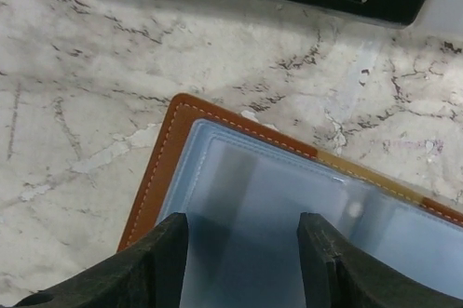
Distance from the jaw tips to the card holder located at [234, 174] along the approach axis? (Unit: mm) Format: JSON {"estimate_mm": 16}
